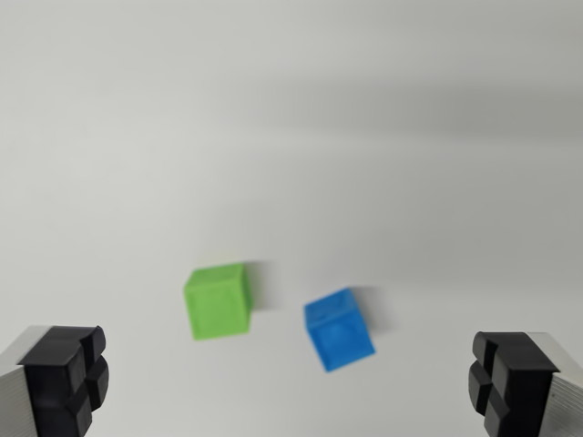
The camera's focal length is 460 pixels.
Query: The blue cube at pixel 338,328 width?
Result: 0.056 m
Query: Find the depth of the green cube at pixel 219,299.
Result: 0.433 m
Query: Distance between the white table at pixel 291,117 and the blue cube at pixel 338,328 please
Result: 0.210 m
